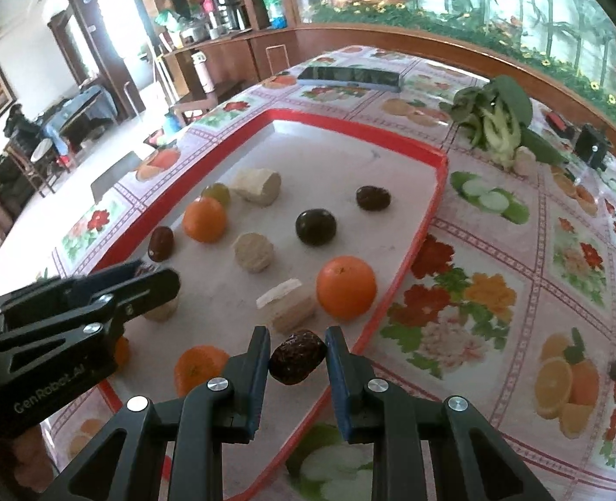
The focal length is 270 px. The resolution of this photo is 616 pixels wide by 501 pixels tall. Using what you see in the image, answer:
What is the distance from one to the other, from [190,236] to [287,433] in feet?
0.511

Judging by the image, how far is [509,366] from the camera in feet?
0.406

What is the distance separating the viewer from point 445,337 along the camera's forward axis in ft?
0.470

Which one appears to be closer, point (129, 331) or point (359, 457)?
point (359, 457)

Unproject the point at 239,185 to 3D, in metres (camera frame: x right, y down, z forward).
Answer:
(-0.055, -0.053, 0.208)

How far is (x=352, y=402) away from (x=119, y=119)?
412.1 centimetres

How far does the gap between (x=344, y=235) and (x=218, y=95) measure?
1351 millimetres

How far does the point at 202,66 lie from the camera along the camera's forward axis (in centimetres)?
106.3

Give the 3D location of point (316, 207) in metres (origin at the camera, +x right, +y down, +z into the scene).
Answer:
(0.007, -0.034, 0.211)

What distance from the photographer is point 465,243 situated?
7.00 inches

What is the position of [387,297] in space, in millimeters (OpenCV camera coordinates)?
(42, 24, 133)

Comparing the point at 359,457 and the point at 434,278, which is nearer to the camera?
the point at 359,457

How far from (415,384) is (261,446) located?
0.094 m

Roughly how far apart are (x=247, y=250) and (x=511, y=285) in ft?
0.625

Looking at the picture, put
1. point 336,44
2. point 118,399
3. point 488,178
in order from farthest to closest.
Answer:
1. point 336,44
2. point 488,178
3. point 118,399

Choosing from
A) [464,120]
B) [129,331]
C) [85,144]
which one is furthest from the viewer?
[85,144]

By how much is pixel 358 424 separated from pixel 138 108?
3.724m

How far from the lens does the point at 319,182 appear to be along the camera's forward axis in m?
0.227

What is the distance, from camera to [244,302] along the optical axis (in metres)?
0.171

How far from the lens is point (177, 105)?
126.2 centimetres

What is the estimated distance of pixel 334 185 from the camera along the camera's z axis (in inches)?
8.75

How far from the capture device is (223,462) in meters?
0.112

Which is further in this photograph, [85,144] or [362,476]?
[85,144]
